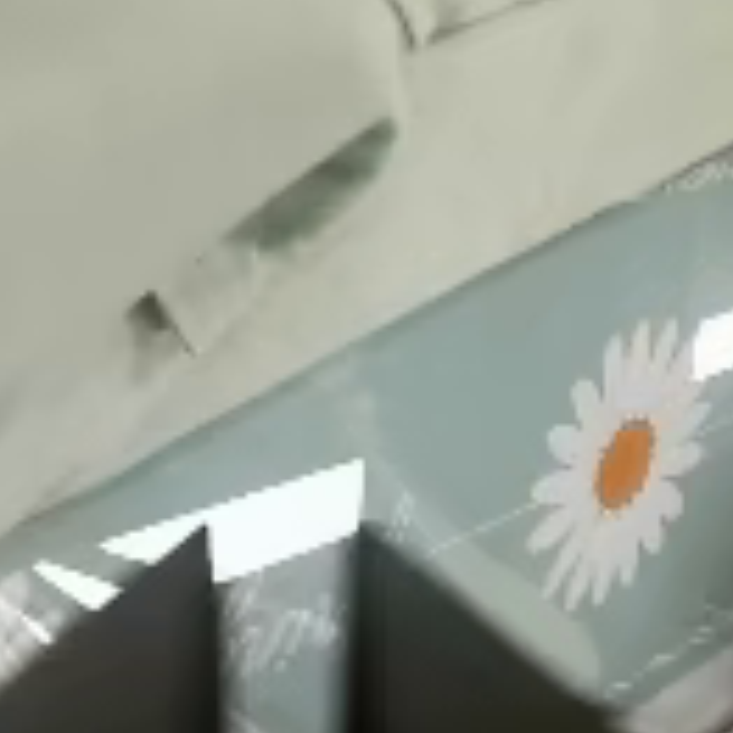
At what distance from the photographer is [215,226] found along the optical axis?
13.59 inches

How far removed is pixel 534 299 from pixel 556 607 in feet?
0.43

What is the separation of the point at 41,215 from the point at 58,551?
8.7 cm

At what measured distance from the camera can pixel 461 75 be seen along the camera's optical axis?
396mm

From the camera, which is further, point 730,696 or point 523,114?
point 730,696

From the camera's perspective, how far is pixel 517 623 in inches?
19.65

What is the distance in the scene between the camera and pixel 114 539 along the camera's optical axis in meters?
0.35

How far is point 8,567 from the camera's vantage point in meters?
0.33

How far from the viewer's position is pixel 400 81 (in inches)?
14.88

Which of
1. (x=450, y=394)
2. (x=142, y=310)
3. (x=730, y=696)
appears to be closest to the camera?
(x=142, y=310)

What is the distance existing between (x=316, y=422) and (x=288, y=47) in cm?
11.0

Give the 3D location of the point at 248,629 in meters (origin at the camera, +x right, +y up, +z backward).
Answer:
(-0.035, -0.078, -0.395)

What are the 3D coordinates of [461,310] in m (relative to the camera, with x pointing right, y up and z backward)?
(0.030, 0.018, -0.428)

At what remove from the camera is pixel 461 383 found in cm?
43.8

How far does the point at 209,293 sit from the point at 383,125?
73 millimetres

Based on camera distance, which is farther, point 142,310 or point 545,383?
point 545,383

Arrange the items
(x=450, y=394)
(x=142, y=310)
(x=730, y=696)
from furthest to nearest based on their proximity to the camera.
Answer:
(x=730, y=696)
(x=450, y=394)
(x=142, y=310)

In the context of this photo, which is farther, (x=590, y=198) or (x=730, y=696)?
(x=730, y=696)

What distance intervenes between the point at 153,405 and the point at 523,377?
158 millimetres

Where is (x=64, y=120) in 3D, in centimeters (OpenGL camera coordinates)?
(-6.9, 5.6, -30.4)

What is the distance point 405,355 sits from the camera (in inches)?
16.30

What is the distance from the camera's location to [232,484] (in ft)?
1.23

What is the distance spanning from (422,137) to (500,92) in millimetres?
35
